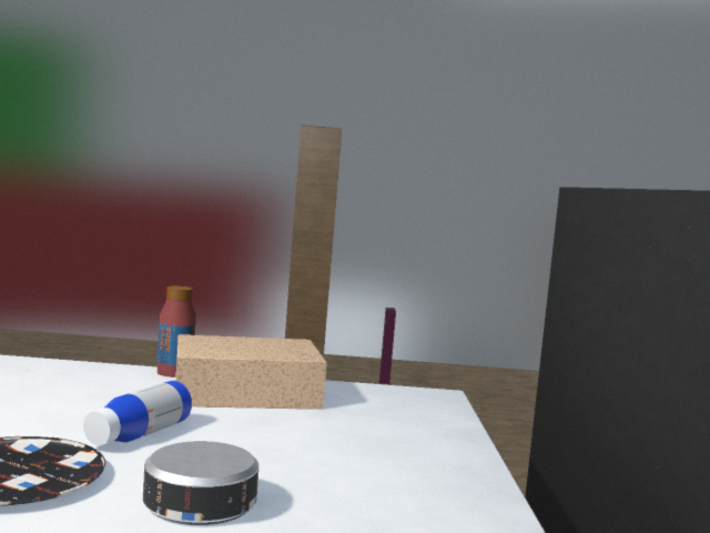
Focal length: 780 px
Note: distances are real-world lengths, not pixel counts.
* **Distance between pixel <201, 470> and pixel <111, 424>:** 5.7 inches
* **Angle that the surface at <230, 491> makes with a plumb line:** 0°
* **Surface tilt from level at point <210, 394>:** 90°
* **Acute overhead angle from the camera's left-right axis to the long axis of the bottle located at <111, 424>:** 65°
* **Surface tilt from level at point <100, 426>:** 90°
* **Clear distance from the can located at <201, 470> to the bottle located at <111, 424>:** 3.2 inches
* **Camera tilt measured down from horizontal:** 6°
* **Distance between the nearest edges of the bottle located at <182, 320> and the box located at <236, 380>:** 0.2 inches
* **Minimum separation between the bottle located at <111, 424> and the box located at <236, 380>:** 1.6 inches
